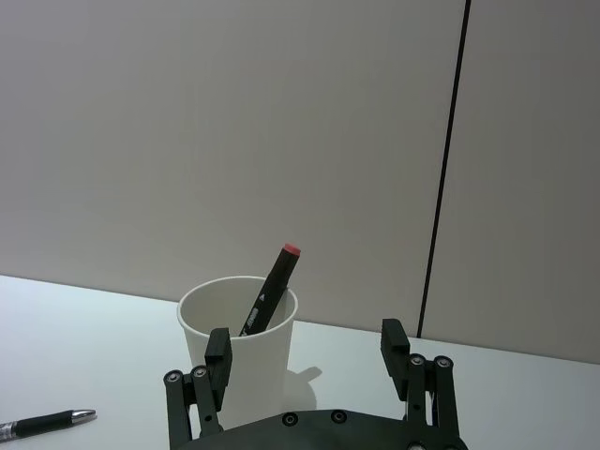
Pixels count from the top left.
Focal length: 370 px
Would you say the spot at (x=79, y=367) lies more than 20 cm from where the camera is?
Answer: yes
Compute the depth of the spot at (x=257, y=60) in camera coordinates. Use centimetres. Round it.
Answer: around 36 cm
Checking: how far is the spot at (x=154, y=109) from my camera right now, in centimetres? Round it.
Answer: around 40 cm
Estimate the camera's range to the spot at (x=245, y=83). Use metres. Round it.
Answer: around 0.37 m
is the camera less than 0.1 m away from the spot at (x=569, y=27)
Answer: no
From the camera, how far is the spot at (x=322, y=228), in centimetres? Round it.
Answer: around 41 cm
